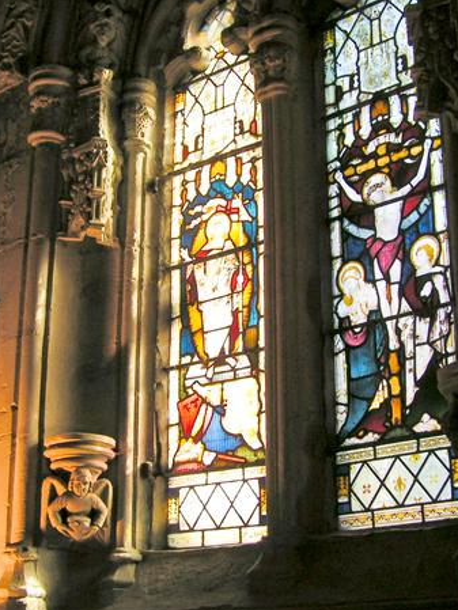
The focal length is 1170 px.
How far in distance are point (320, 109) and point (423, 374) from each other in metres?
1.49

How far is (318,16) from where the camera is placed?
5.73 metres

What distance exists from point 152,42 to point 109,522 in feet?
8.43

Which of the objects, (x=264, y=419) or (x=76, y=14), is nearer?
(x=264, y=419)

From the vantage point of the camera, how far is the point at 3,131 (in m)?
6.38

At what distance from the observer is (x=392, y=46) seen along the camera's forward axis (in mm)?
5364

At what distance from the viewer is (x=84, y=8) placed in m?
6.34

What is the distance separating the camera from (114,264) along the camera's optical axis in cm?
593

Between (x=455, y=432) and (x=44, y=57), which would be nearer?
(x=455, y=432)

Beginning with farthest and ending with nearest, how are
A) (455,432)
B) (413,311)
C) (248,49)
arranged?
(248,49), (413,311), (455,432)

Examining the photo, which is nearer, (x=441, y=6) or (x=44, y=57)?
(x=441, y=6)

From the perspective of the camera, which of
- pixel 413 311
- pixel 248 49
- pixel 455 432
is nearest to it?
pixel 455 432

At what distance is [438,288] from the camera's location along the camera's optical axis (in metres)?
4.82

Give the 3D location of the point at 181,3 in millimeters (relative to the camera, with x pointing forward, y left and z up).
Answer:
(6295, 257, 1631)

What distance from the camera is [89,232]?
19.2 ft

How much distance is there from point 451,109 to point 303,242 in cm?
104

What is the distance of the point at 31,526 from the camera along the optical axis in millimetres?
5431

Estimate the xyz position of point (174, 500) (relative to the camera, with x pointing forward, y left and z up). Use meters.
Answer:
(5.58, 0.26, -0.93)

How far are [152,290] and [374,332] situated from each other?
138 cm

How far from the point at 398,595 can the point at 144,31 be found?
3.41 meters

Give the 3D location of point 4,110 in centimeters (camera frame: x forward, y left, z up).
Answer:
(643, 124, 107)

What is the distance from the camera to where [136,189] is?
237 inches

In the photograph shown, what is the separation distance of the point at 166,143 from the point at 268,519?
7.38 ft
